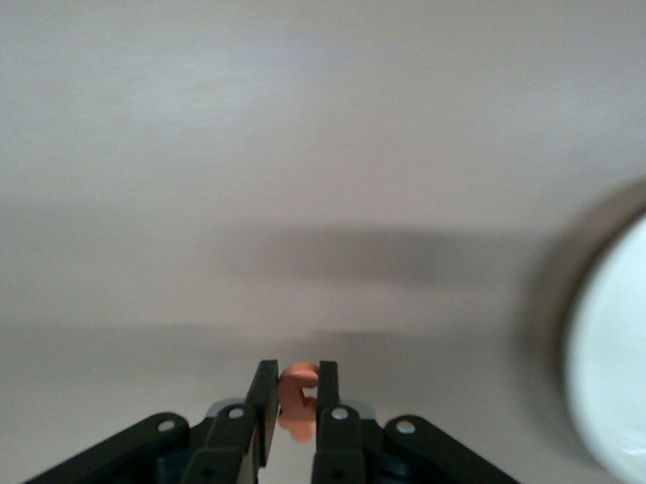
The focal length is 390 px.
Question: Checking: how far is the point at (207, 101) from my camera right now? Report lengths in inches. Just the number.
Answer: 8.0

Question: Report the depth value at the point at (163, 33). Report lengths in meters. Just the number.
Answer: 0.196

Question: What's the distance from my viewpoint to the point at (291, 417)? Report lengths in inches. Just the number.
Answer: 5.8

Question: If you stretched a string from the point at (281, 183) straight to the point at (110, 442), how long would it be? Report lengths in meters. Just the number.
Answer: 0.142

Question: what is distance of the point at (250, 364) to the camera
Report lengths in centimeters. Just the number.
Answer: 23.0

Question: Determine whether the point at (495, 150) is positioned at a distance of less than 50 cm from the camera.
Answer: Yes.

